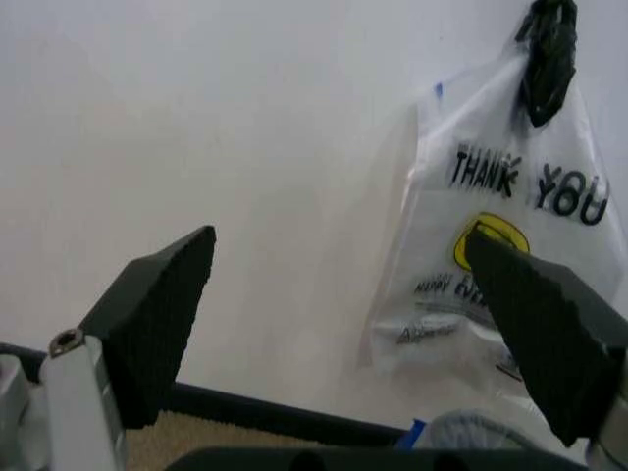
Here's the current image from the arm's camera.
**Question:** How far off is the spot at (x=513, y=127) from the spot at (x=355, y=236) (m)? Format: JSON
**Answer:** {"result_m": 0.244}

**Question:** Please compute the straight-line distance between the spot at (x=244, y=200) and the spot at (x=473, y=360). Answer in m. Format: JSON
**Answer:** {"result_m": 0.415}

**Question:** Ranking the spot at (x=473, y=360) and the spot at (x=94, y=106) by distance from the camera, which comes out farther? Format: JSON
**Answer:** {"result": "spot at (x=473, y=360)"}

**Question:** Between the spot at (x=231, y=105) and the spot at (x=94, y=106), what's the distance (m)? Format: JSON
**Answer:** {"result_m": 0.182}

